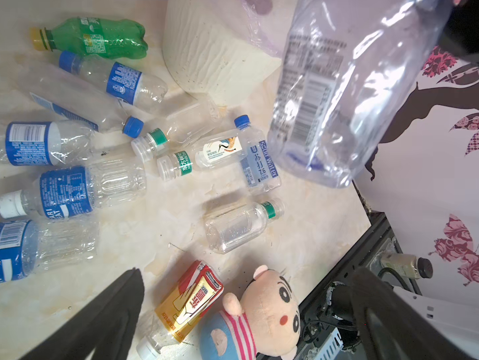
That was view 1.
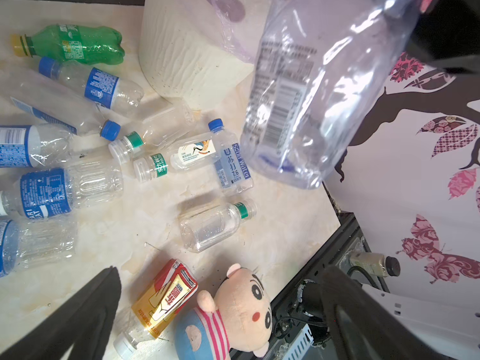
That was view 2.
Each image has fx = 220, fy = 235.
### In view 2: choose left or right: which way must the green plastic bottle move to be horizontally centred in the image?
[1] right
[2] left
1

